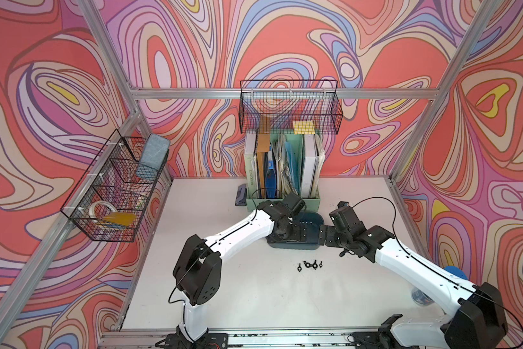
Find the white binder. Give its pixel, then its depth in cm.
(309, 155), 93.8 cm
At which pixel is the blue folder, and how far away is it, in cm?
(271, 177), 97.8 cm
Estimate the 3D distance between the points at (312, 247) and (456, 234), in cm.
51.5
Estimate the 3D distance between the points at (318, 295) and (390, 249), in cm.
41.3
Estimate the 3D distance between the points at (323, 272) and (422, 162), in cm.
66.3
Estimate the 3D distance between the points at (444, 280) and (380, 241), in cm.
13.9
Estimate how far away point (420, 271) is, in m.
0.482
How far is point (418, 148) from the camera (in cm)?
107.8
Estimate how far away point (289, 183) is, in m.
0.985
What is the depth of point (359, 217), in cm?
63.7
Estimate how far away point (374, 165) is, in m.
1.229
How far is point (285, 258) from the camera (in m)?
0.957
